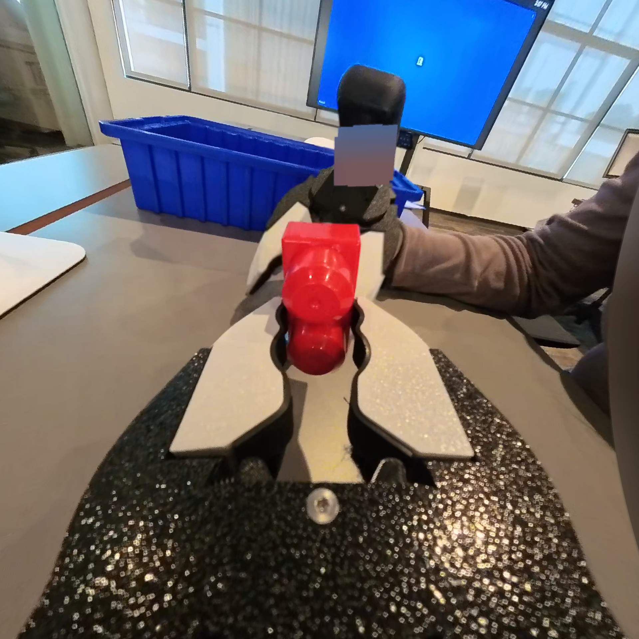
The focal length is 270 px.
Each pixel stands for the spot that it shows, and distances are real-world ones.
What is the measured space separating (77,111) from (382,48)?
3.334 meters

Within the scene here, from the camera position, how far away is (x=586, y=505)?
0.573ft

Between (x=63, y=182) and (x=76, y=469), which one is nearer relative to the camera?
(x=76, y=469)

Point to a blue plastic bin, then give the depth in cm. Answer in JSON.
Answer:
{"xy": [207, 172], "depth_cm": 35.8}

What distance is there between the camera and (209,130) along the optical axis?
1.742 ft

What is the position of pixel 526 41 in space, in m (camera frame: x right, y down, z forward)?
(1.622, -2.183, 2.102)

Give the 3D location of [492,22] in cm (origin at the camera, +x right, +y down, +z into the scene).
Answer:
(131.2, -224.9, 203.0)

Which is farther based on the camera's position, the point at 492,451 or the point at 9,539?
the point at 9,539

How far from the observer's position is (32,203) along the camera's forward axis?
0.342 metres

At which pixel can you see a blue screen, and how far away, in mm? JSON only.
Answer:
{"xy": [432, 59], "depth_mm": 2134}

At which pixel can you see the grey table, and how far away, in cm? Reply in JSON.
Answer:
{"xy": [103, 345], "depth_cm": 19.7}

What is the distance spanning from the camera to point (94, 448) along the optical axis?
14.6 cm

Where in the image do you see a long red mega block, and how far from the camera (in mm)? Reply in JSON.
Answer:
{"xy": [319, 273], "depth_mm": 97}

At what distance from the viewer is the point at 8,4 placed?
2.430 meters

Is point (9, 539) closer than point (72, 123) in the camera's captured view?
Yes

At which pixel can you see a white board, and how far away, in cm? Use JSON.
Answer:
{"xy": [31, 266], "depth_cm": 24.4}

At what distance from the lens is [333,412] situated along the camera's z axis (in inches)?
7.57

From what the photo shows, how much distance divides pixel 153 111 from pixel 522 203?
5.245 m

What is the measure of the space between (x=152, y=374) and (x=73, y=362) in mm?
52

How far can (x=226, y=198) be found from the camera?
377mm

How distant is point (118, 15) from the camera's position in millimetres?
2830

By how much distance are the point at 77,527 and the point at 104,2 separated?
4.745 meters
